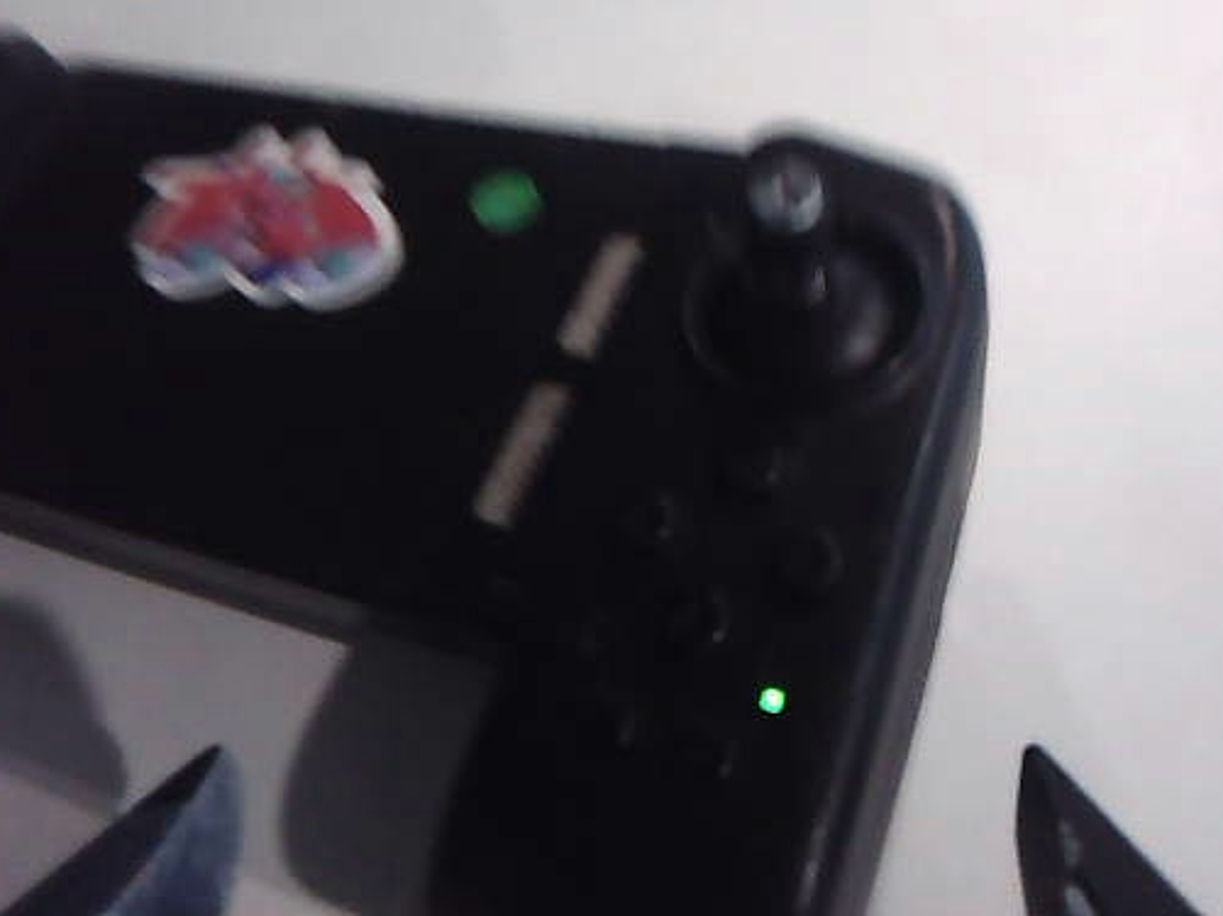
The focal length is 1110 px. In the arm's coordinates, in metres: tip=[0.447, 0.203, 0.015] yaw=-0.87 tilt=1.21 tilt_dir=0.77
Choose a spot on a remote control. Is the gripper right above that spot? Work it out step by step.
Remote control: at (596, 414)
Going straight down, the gripper lands at: (646, 785)
Offset right in the picture: about -0.011 m
Offset up in the picture: about 0.046 m
Picture right, in the arm's axes = (cos(yaw), sin(yaw)) = (cos(-0.87), sin(-0.87)) = (0.645, -0.764)
Picture up, in the arm's axes = (-sin(yaw), cos(yaw)) = (0.764, 0.645)
Move = offset right * picture right + offset up * picture up = -0.011 * (0.645, -0.764) + 0.046 * (0.764, 0.645) = (0.028, 0.038) m
Target = tip + move = (0.447, 0.203) + (0.028, 0.038) = (0.475, 0.241) m
Distance to move = sqrt(0.028^2 + 0.038^2) = 0.047 m
Lined up (within 0.02 m)? 0.047 >= 0.02, so no
